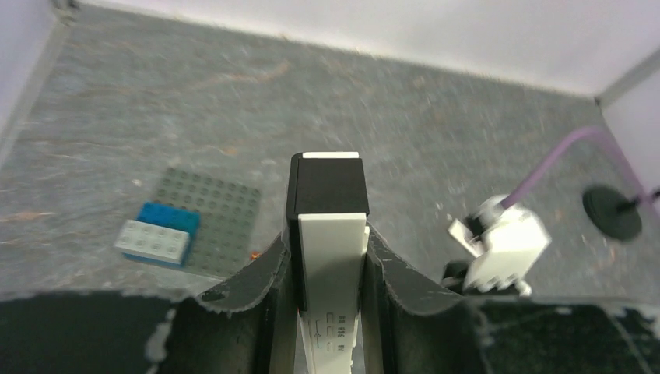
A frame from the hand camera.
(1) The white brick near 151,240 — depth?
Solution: Approx. 356 millimeters.
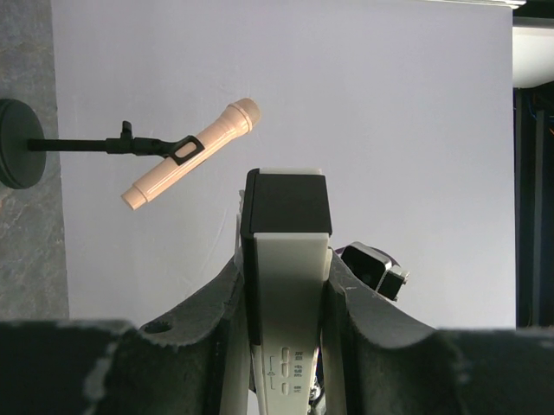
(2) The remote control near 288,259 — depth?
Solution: Approx. 97 millimeters.
